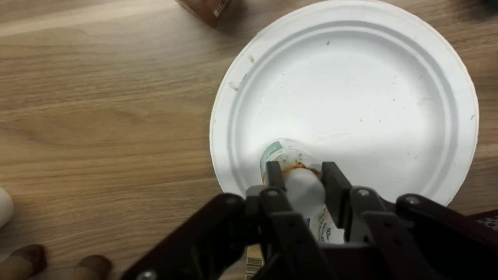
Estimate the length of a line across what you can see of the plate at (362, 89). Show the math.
Actual span ≈ 20.8 cm
Edges: (216, 94), (478, 105)
Span in pixels = sqrt((478 - 216)^2 + (105 - 94)^2) = 262 px
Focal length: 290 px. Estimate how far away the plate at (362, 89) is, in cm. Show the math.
Depth = focal length * actual span / span in pixels = 290 * 20.8 / 262 = 23.0 cm
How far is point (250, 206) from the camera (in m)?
0.12
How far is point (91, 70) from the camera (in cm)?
25.3
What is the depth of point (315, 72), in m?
0.24
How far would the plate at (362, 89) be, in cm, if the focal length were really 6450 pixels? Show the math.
Depth = focal length * actual span / span in pixels = 6450 * 20.8 / 262 = 512.1 cm
